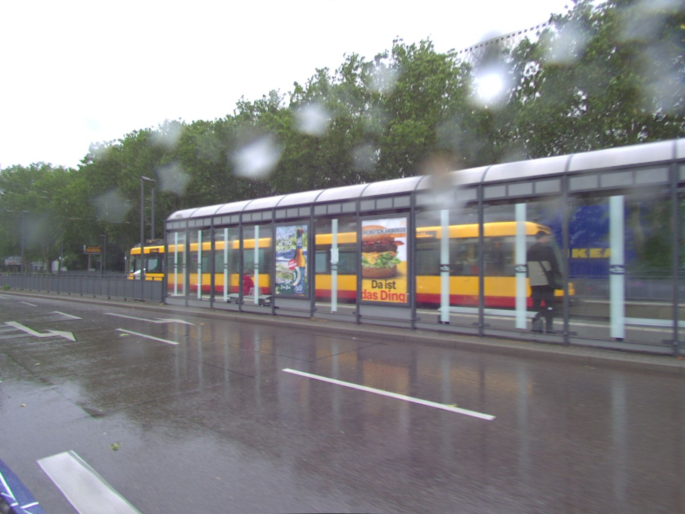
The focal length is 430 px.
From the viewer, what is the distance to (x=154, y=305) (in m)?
14.9

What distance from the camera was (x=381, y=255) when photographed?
9082 millimetres

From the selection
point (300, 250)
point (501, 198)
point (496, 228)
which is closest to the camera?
point (501, 198)

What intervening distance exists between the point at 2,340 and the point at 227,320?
475 cm

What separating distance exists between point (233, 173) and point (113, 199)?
1639 cm

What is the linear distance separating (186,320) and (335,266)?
5064 mm

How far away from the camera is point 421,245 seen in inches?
336

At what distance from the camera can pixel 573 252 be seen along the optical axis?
6808 mm

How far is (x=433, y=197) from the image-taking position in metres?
8.33

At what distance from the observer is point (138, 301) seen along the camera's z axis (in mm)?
15352

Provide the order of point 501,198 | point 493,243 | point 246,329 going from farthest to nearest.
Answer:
point 493,243, point 246,329, point 501,198

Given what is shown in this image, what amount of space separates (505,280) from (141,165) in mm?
43780

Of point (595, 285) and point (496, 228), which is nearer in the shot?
point (595, 285)

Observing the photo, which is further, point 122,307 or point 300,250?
point 122,307

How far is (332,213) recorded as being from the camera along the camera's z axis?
9918 millimetres

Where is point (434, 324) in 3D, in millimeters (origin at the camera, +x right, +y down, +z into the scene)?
(1968, 1418, 9225)

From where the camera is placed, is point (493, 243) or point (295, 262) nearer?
point (295, 262)

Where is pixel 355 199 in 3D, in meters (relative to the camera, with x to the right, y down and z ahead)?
(0.29, -1.23, 9.50)

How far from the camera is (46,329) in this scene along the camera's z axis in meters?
10.4

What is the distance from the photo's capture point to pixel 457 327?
8013mm

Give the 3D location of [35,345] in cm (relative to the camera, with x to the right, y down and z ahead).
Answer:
(-595, 167, 817)

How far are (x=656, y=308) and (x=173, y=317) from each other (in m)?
15.0

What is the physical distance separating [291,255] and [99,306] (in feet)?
31.6
